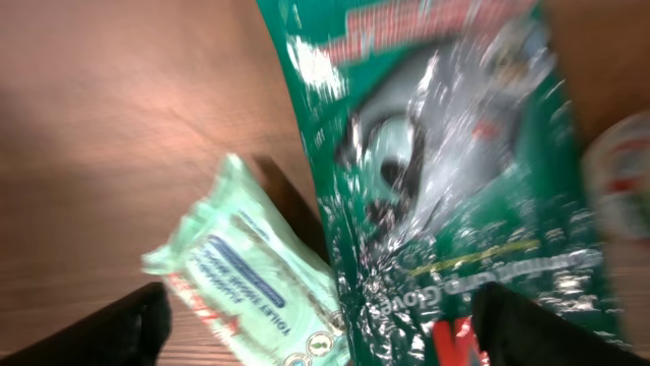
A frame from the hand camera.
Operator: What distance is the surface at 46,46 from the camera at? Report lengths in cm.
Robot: 20.6
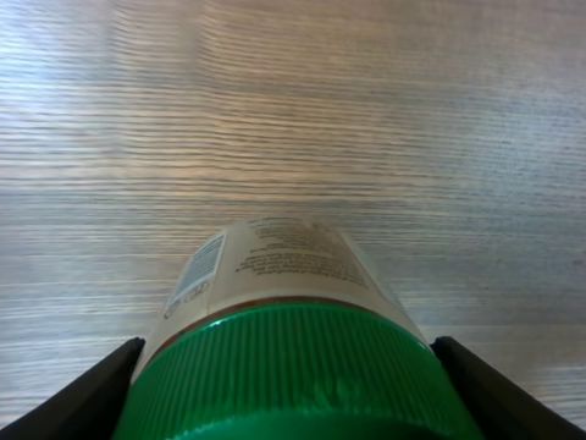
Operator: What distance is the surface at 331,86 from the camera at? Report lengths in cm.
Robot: 19.6
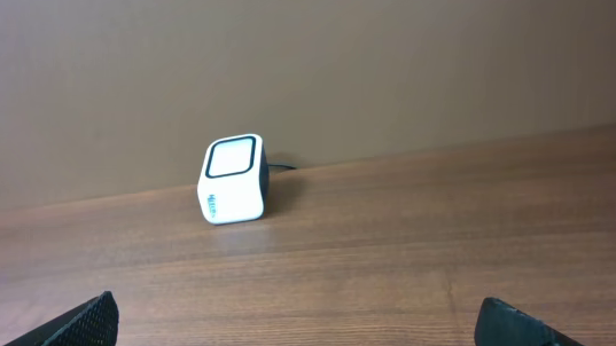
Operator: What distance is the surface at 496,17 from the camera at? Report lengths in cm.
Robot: 51.5
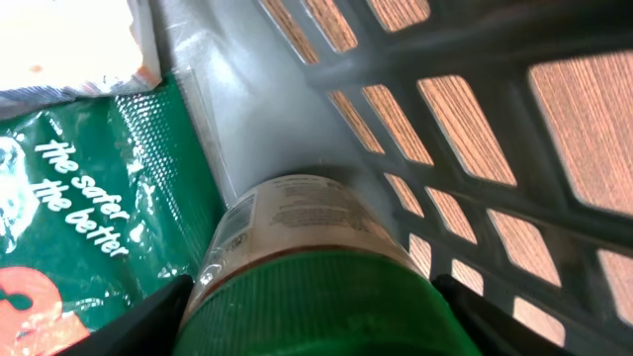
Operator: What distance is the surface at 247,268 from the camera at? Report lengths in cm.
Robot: 7.4
